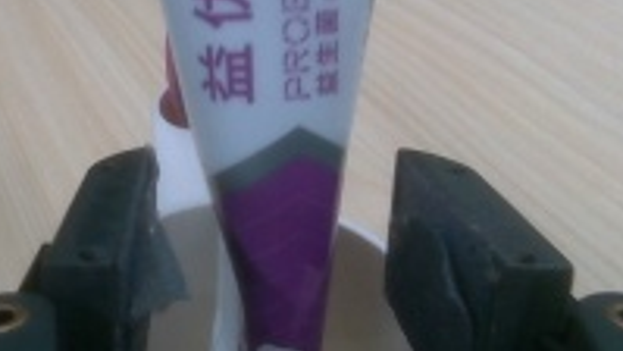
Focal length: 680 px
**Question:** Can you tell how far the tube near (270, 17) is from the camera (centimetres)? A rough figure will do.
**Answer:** approximately 7 cm

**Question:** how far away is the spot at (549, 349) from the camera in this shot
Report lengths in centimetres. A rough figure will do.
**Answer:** approximately 7 cm

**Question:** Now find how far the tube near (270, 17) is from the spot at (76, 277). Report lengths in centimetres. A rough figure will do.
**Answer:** approximately 3 cm

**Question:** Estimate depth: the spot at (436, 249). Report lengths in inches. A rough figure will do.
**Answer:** approximately 3 in

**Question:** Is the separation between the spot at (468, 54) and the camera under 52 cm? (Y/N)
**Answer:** Y

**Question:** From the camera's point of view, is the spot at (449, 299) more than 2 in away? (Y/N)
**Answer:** Y

